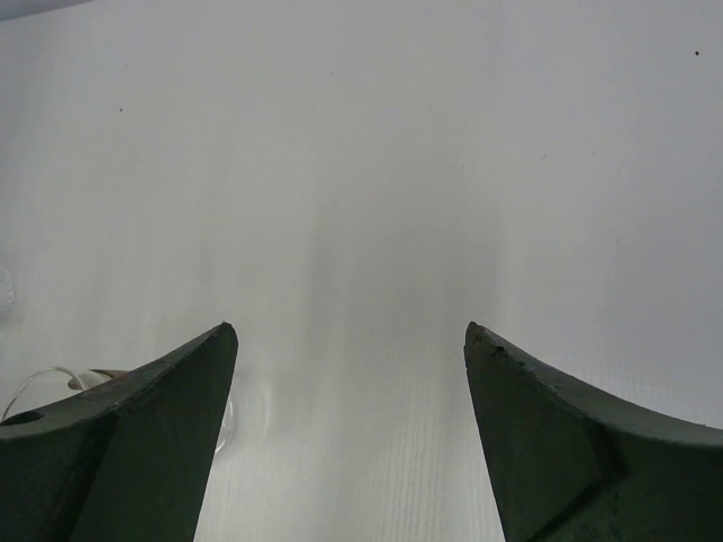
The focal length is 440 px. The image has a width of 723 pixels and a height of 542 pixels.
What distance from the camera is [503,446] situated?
11.0 cm

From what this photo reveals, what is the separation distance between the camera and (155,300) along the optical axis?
41.2 centimetres

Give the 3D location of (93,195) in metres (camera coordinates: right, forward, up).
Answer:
(-0.288, 0.470, 0.085)

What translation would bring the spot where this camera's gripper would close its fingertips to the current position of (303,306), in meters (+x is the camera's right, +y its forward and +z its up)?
(-0.044, 0.213, -0.006)

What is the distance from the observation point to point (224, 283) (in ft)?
1.286

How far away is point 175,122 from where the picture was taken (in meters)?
0.454

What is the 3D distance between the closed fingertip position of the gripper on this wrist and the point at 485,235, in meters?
0.208

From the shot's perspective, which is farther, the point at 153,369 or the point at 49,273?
the point at 49,273

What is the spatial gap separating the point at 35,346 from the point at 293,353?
29.6 cm

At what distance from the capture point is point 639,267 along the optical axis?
28.9 cm

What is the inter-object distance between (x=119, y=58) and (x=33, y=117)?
137mm

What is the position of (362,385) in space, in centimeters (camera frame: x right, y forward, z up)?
(0.0, 33.3, -8.3)

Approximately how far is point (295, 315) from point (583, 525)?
11.96 inches

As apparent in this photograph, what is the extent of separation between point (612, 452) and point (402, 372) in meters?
0.264

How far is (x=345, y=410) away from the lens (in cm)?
33.3

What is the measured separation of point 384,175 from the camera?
0.364m

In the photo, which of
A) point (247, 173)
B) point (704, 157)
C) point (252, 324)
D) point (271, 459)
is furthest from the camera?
point (247, 173)

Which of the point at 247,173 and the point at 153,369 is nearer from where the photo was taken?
the point at 153,369

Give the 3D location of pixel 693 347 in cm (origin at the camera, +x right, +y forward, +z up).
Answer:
(20.5, 27.0, -4.5)

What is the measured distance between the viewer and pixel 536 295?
0.306 meters

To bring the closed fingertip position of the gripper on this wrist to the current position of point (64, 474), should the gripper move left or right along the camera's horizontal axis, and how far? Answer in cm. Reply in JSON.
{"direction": "left", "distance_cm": 3.7}

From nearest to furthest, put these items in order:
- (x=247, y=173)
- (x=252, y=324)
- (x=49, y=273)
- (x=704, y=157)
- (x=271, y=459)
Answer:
(x=704, y=157)
(x=271, y=459)
(x=252, y=324)
(x=247, y=173)
(x=49, y=273)

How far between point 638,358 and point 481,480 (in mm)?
128

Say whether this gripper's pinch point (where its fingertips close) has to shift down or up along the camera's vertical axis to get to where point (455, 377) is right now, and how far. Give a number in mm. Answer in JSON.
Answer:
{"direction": "down", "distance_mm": 53}

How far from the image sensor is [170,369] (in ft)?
0.324

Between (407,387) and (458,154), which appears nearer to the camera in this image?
(407,387)

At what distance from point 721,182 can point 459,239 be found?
17.1 centimetres
